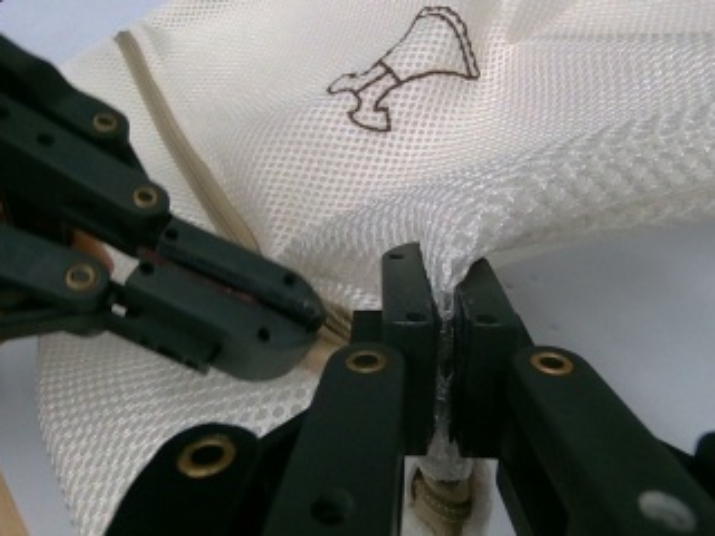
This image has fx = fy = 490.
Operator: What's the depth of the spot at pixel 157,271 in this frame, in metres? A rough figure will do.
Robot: Around 0.11 metres.
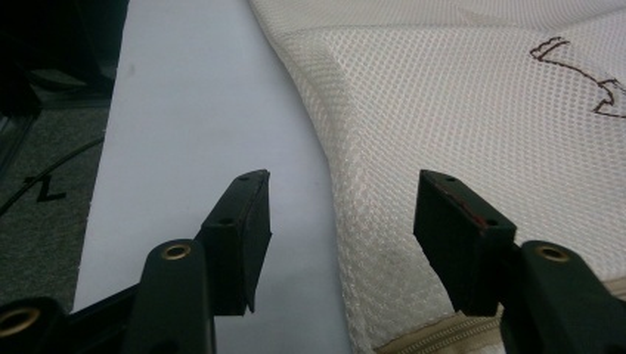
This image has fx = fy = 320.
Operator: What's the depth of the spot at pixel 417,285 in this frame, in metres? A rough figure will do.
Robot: Around 0.12 metres.
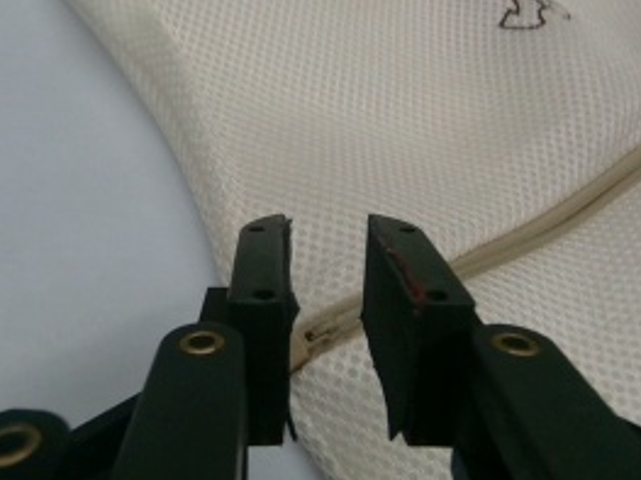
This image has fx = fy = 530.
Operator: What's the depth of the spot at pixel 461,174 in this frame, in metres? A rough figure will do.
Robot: Around 0.21 metres.
